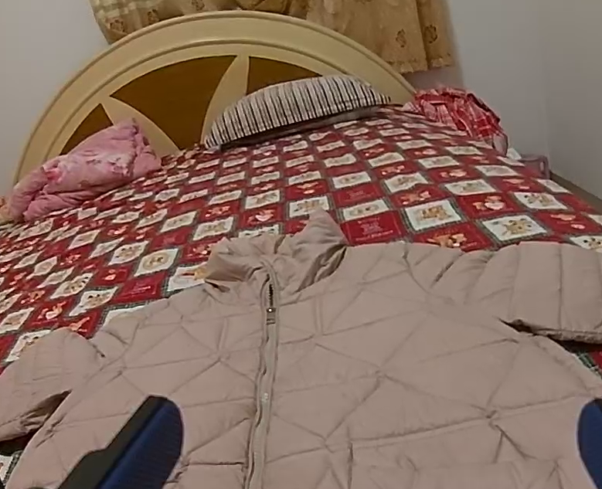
> From the camera, how far is the point at (286,340)?
46.6 centimetres.
> between the point at (331,226) and the point at (124,59) which is further from camera
The point at (124,59).
> What's the z-distance of the point at (246,190) from the camera?
107.2 centimetres.
> Which of the point at (517,432) or the point at (222,269) is the shorter distance from the camera?
The point at (517,432).
